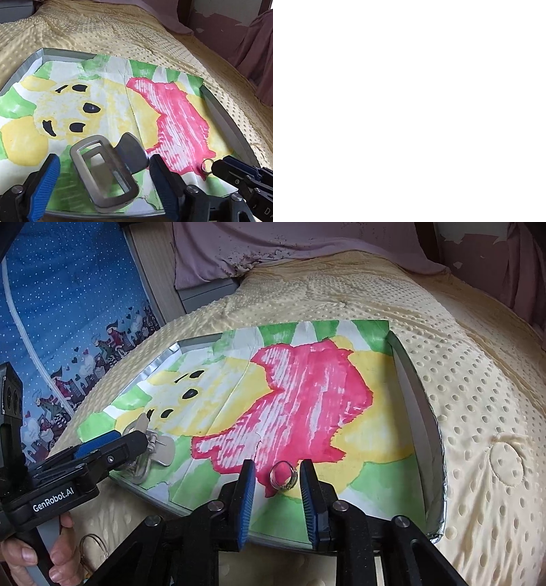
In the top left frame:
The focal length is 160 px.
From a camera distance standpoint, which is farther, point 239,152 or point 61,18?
point 61,18

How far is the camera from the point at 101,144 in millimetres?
131

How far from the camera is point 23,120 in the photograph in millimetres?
146

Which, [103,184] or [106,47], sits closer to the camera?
[103,184]

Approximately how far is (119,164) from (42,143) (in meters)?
0.083

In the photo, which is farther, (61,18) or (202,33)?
(202,33)

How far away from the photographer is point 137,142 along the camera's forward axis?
121mm

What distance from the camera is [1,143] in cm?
11.0

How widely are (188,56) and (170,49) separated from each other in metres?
0.076

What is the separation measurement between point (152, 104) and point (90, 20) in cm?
59.5

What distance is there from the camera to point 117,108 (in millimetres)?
228

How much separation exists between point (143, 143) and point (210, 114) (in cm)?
19.6

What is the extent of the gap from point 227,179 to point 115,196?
123mm

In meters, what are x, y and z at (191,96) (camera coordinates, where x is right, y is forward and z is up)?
(0.117, 0.334, 0.031)

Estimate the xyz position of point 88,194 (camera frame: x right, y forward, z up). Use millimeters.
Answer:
(-30, 96, -55)

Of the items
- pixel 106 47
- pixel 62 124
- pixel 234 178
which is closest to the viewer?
pixel 234 178

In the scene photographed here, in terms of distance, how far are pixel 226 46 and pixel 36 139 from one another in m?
1.462

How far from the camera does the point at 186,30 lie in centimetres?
134.4

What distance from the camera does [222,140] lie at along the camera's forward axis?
0.867ft

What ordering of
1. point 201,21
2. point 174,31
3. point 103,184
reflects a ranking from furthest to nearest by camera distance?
point 201,21 > point 174,31 > point 103,184

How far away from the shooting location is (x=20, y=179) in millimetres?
101

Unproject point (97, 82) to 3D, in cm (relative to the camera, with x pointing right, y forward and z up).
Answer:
(-6.3, 25.8, 4.7)

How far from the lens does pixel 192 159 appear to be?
203mm
